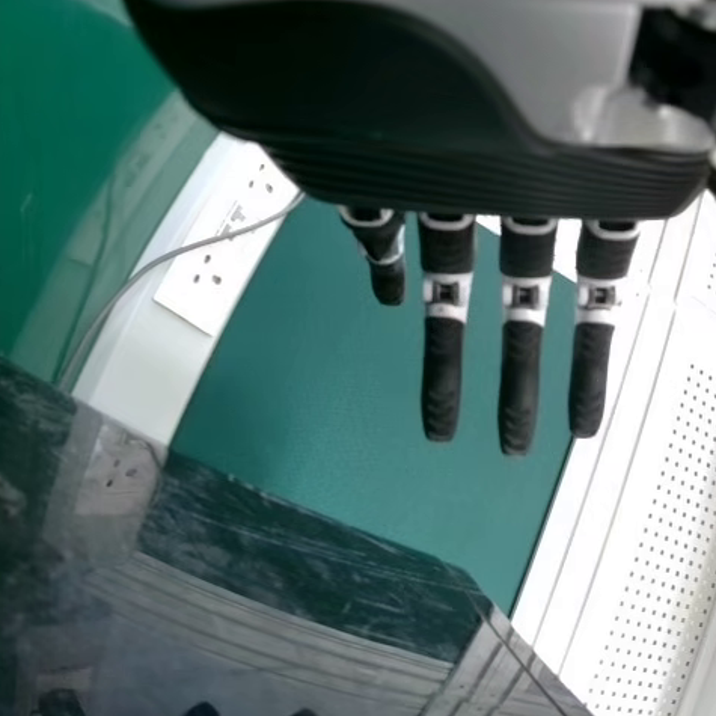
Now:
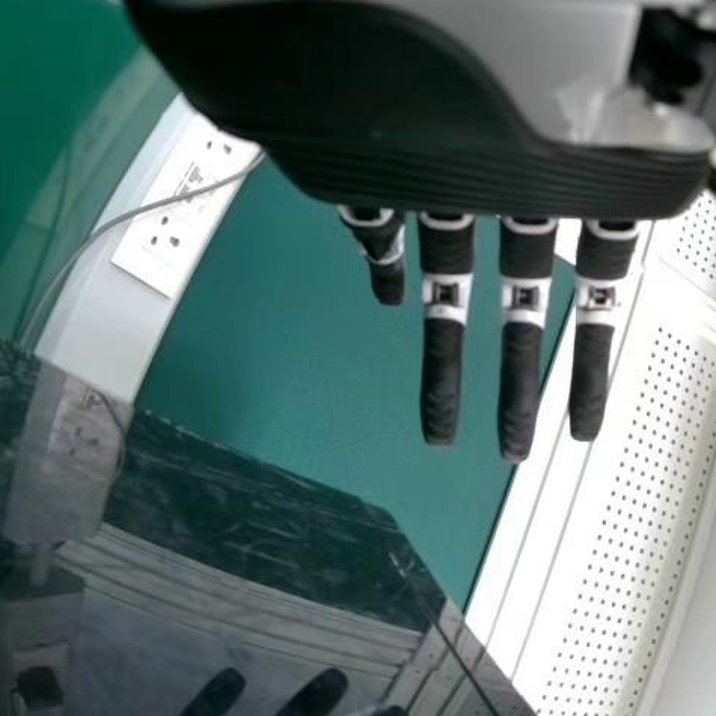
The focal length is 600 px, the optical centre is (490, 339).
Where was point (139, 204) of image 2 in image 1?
[181, 243]
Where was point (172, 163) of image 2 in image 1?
[214, 202]
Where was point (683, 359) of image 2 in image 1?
[715, 395]
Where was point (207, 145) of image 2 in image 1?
[249, 184]
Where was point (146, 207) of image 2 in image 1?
[189, 246]
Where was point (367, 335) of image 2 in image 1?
[406, 374]
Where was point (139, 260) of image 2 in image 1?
[181, 298]
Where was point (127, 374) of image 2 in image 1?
[166, 412]
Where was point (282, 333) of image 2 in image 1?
[322, 372]
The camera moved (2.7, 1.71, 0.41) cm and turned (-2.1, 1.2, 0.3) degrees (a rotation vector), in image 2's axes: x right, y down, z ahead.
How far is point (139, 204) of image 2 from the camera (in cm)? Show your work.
Match in image 1: (181, 243)
Lens distortion: too large to triangulate
Depth ≈ 43.6 cm
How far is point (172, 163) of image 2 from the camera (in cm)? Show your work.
Match in image 1: (214, 202)
Lens distortion: too large to triangulate
Depth ≈ 44.9 cm
